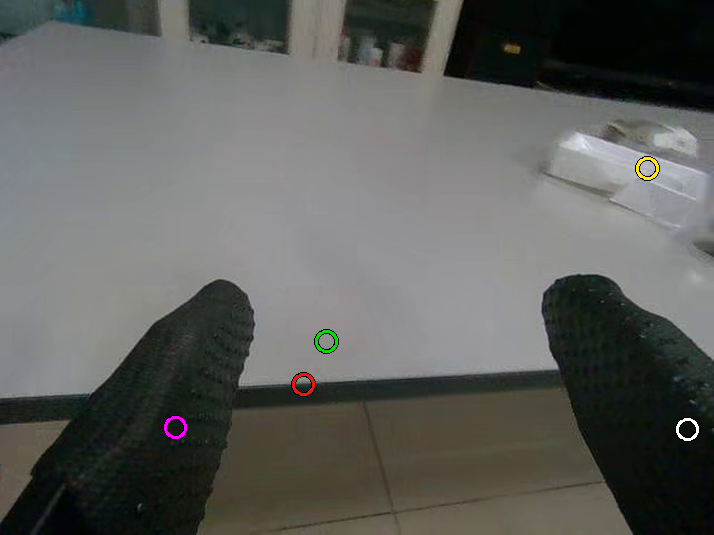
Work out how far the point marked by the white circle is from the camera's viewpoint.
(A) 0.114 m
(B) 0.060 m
(B) 0.060 m
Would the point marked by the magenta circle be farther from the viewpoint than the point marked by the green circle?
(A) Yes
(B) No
(B) No
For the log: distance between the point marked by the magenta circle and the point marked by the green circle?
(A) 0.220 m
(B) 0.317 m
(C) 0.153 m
(C) 0.153 m
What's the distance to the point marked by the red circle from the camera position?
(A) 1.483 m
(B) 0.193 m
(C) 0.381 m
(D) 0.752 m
(B) 0.193 m
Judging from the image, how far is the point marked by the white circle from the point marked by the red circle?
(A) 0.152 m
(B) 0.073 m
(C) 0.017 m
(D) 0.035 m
(A) 0.152 m
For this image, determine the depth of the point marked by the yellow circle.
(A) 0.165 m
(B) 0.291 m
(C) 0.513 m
(C) 0.513 m
